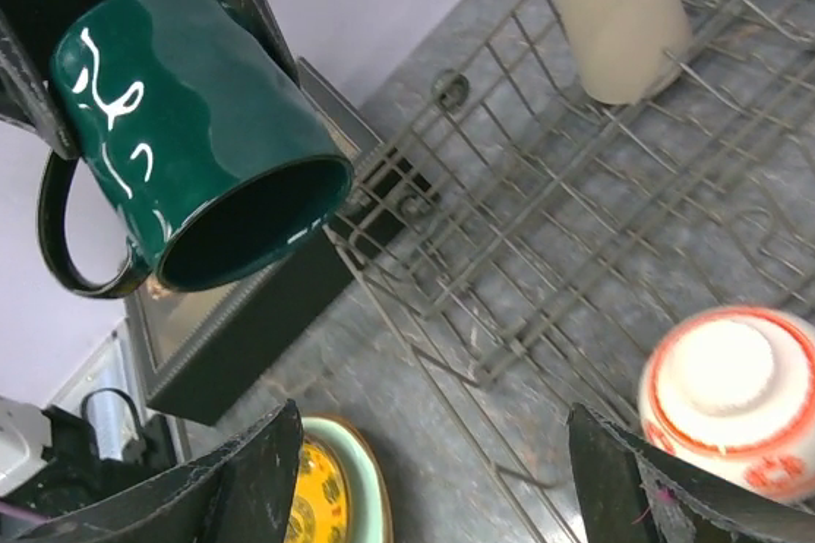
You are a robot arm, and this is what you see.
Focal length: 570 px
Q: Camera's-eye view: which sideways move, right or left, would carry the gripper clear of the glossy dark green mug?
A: right
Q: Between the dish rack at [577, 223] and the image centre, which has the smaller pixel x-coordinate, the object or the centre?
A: the centre
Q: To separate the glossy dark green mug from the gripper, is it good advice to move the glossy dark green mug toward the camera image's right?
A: no
